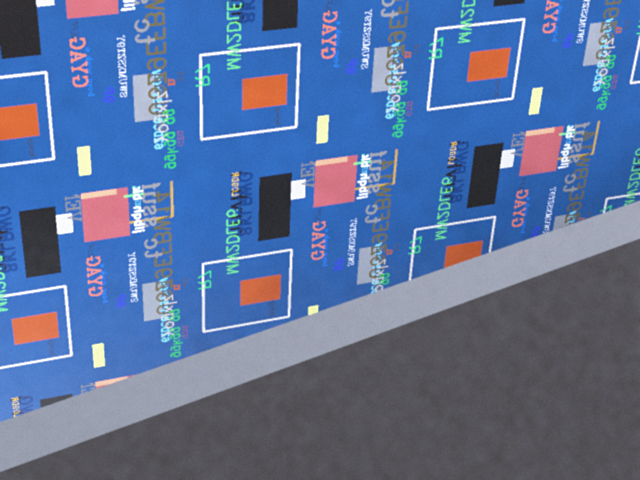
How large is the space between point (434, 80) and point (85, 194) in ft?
0.599

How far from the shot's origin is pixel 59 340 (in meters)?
0.640

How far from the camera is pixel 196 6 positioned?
561 millimetres

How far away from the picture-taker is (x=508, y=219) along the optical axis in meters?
0.696

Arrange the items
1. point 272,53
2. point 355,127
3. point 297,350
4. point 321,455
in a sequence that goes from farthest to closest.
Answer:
1. point 355,127
2. point 272,53
3. point 321,455
4. point 297,350

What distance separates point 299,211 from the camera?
64.5cm

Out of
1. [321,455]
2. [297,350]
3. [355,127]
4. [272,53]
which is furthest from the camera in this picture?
[355,127]

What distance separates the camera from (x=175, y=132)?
0.594m

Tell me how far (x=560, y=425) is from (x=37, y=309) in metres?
0.269

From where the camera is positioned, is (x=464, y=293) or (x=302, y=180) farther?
(x=302, y=180)

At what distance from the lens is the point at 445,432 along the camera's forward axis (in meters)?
0.471

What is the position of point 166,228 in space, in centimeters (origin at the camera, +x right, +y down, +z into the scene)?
(-7.7, -0.6, 62.3)

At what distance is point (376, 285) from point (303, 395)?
0.280 metres

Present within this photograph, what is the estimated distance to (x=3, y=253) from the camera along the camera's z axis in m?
0.600

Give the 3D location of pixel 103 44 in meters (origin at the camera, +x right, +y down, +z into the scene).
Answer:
(-0.097, -0.087, 0.557)

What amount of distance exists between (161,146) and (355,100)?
0.325 feet

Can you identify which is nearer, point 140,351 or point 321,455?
point 321,455

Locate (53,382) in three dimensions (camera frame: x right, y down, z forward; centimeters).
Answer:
(-14.0, 7.5, 65.4)

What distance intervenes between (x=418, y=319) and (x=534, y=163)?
10.82 inches

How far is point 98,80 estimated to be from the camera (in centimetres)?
56.6

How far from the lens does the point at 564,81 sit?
655mm

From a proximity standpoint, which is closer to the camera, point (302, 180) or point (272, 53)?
point (272, 53)

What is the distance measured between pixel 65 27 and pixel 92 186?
0.084 meters
